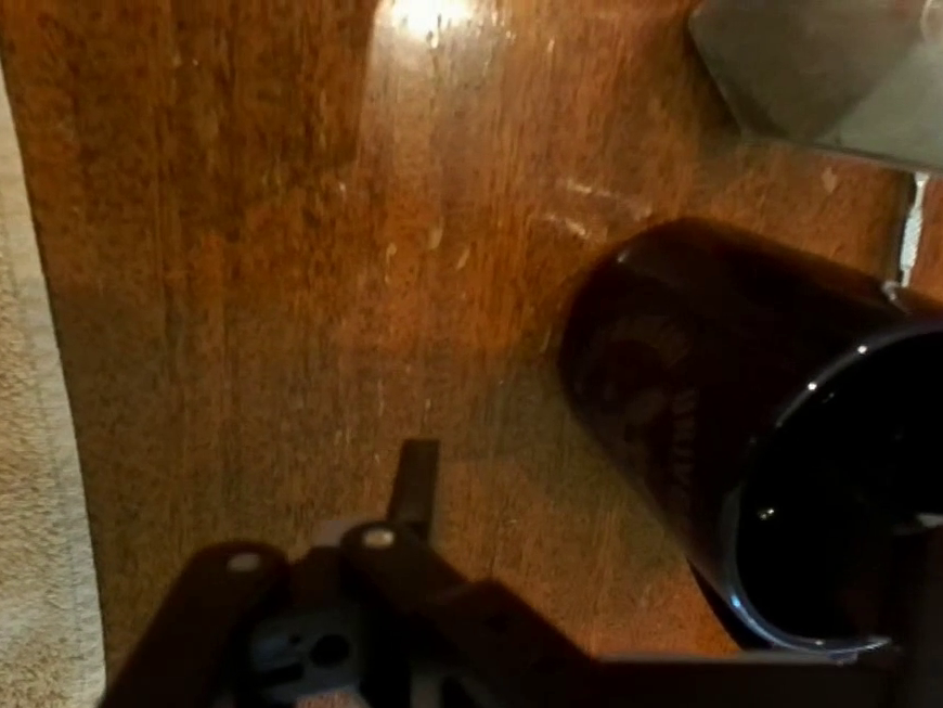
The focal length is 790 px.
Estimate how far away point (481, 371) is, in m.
0.240
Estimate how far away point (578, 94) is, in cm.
21.4
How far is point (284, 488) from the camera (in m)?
0.238
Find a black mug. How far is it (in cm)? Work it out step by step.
Position in the image: (815, 394)
Opposite edges: (662, 515), (931, 300)
Apparent span = sqrt((931 - 662)^2 + (515 - 300)^2) = 344 px
True span: about 7.4 cm
Distance from the camera = focal length * true span / apparent span = 790 * 7.4 / 344 = 17.0 cm
